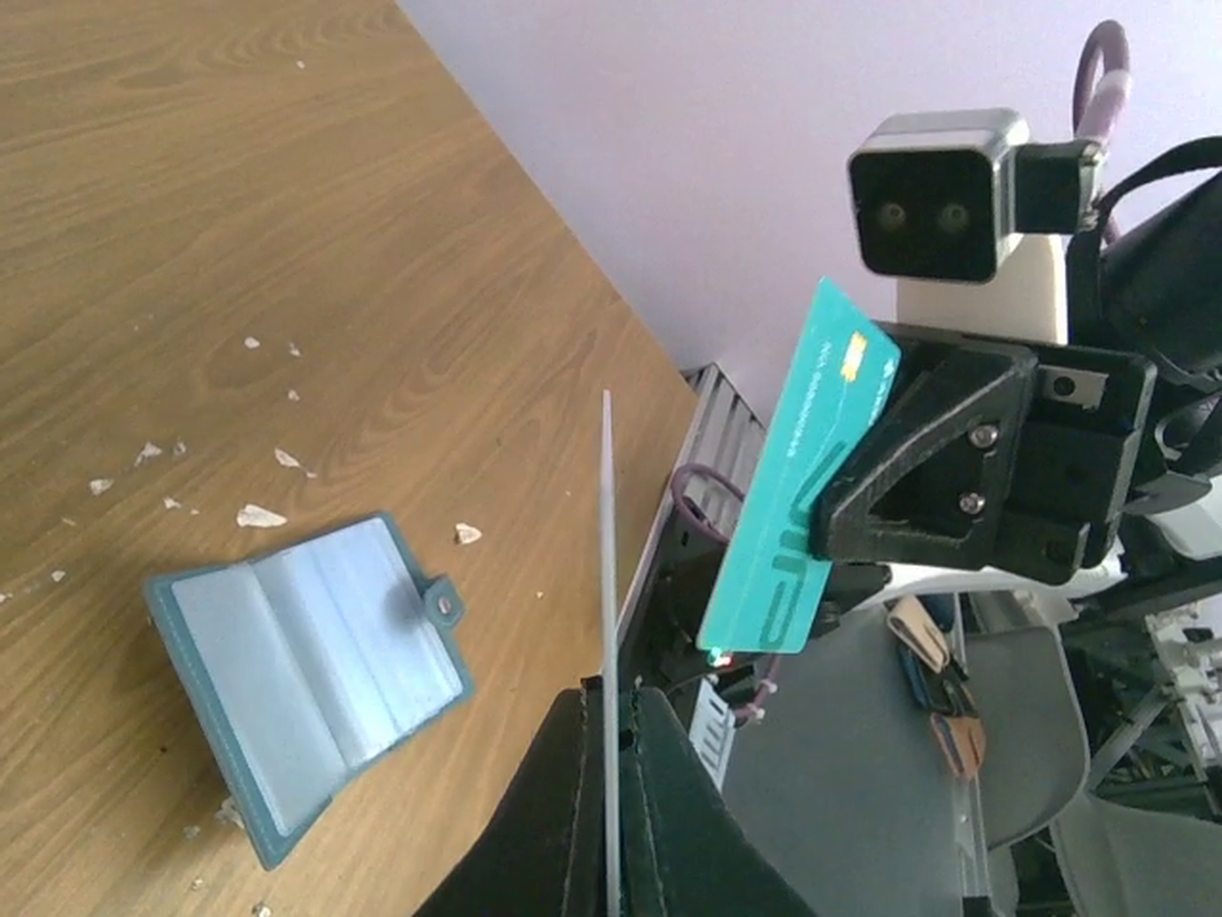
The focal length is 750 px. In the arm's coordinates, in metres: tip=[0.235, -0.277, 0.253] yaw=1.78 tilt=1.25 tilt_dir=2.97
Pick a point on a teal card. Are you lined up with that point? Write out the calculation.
Teal card: at (842, 371)
Going straight down, the gripper lands at: (29, 905)
Gap right in the image ≈ 0.064 m
Gap up in the image ≈ 0.096 m
Image right, in the arm's axes = (cos(yaw), sin(yaw)) = (cos(1.78), sin(1.78)) = (-0.208, 0.978)
Image up, in the arm's axes = (-sin(yaw), cos(yaw)) = (-0.978, -0.208)
Move = gap right * image right + gap up * image up = 0.064 * (-0.208, 0.978) + 0.096 * (-0.978, -0.208) = (-0.107, 0.043) m
Target = tip + move = (0.235, -0.277) + (-0.107, 0.043) = (0.128, -0.234) m
Length of the move = sqrt((-0.107)^2 + 0.043^2) = 0.115 m
Lined up (within 0.02 m)? 0.115 >= 0.02, so no
